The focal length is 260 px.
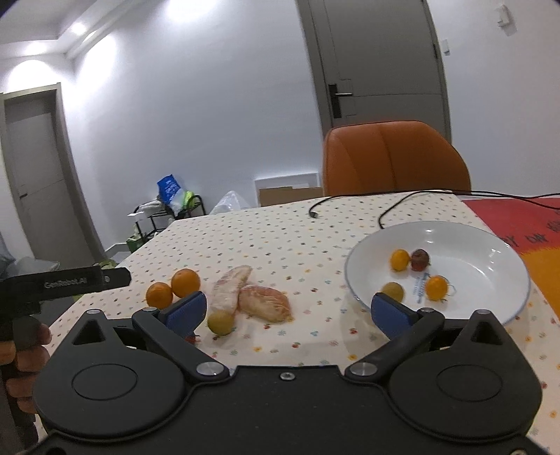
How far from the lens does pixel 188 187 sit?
197.7 cm

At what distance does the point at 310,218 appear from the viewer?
1.649 ft

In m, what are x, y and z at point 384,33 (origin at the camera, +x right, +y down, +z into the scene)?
(0.616, -1.275, 1.236)

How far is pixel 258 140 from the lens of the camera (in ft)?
5.649

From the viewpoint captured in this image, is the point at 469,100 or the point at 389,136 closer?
the point at 389,136

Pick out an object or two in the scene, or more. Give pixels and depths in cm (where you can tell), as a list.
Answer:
- small yellow-green fruit [221,323]: 24.8 cm
- red mat [518,217]
- orange chair [396,158]: 69.6 cm
- white bowl [490,245]: 25.0 cm

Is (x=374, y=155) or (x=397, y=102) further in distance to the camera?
(x=397, y=102)

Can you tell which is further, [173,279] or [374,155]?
[374,155]

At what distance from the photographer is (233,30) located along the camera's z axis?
1.398 meters

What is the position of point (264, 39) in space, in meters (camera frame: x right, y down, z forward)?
(-0.161, -1.292, 1.404)

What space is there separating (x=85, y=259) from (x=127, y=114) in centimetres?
157.7

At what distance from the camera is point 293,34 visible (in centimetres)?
135.9

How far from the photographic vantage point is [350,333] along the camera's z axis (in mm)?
230

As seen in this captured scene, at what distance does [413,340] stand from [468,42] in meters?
1.532

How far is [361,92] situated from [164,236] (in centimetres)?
146.6

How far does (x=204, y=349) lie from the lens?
23.9 cm

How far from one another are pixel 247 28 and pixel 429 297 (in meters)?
1.907

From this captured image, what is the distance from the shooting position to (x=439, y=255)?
29.4 cm
